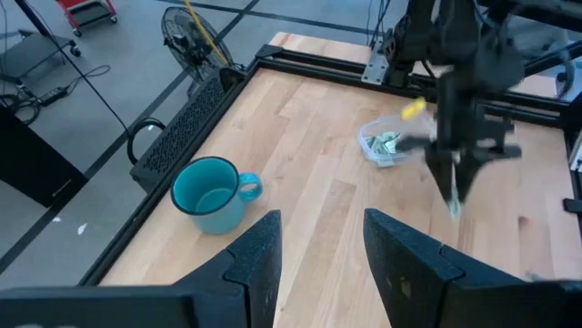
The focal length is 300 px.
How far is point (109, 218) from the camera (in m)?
1.462
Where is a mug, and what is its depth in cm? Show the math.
Location: (211, 197)
Edge pixels: (183, 168), (244, 213)
Span in pixels = √((244 - 183)² + (213 - 168)²) = 76 px
Real span ≈ 12.9 cm
Depth = focal length × real span / span in pixels = 300 × 12.9 / 76 = 50.9 cm
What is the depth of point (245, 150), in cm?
64.1
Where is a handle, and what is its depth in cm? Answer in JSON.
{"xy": [249, 178], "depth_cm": 50.4}
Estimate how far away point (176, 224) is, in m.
0.542
